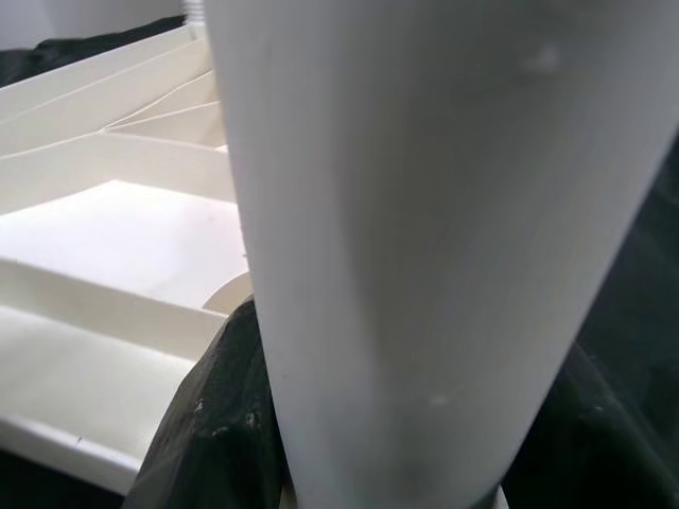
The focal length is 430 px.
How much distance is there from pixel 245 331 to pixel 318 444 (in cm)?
2.0

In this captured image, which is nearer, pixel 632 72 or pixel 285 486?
pixel 632 72

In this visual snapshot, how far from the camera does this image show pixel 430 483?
0.056 m

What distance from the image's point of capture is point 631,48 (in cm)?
3.9

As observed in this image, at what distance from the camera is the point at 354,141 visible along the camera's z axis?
0.045 meters

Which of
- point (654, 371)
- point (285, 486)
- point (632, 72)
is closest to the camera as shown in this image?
point (632, 72)

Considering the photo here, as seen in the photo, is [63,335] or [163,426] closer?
[163,426]

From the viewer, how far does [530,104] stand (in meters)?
0.041

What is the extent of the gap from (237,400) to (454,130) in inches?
1.72

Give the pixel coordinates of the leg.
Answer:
(425,232)

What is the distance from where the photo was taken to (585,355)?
62mm

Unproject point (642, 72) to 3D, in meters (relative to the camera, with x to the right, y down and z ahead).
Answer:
(0.029, -0.017, 0.041)

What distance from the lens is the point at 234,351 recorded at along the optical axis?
0.210 feet

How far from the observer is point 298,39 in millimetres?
42

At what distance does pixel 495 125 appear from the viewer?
42 mm

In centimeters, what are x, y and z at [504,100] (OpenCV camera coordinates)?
(1.6, -1.4, 4.1)

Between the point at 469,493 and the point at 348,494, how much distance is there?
17 mm
